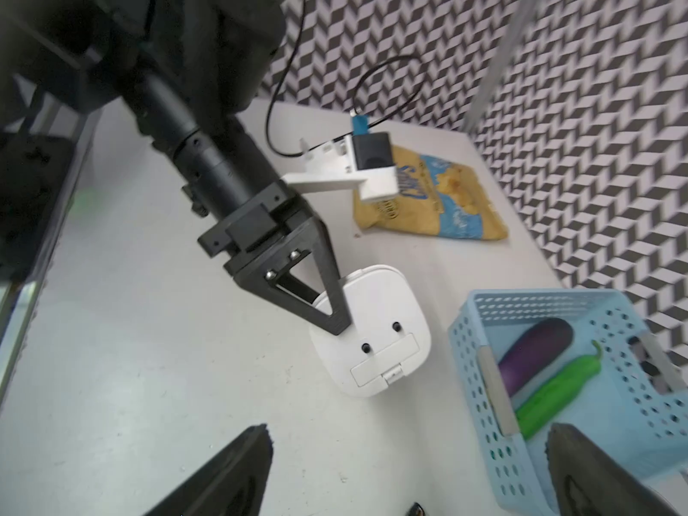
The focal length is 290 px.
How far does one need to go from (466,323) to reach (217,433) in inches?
10.62

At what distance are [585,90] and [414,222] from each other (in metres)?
0.368

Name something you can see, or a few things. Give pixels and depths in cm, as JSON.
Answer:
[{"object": "rectangular battery cover", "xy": [384, 362], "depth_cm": 19.5}, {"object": "alarm", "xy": [382, 308], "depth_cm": 19.7}, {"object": "chips bag", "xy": [431, 201], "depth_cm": 51.1}]

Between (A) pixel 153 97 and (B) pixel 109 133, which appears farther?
(B) pixel 109 133

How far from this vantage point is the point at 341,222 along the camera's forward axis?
18.21 inches

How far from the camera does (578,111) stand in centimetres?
45.9

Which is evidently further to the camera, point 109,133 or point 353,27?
point 353,27

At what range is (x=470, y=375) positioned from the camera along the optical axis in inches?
11.98

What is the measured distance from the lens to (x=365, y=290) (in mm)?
198

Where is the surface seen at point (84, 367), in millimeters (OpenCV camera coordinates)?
(-224, 91, 292)

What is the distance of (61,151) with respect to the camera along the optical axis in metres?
0.422

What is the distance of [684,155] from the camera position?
0.319m

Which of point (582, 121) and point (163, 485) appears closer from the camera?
point (163, 485)

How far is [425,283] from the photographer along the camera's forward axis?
424 millimetres

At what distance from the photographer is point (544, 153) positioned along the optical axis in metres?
0.530

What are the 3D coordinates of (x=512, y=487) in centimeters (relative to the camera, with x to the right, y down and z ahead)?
(15.2, 19.4, 23.2)

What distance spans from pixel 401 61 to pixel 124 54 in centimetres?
57.3

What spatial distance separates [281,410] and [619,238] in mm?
532
